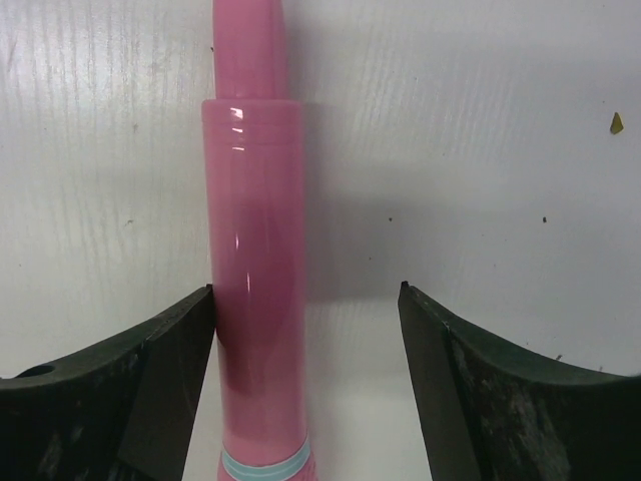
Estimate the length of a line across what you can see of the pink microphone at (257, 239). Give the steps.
True span ≈ 3.1 cm
Edge pixels: (210, 242), (303, 238)
Span in pixels = √((303 - 210)² + (242 - 238)²) = 93 px
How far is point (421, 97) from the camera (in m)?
0.14
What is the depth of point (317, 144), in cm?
14.7
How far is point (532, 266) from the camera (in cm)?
16.9
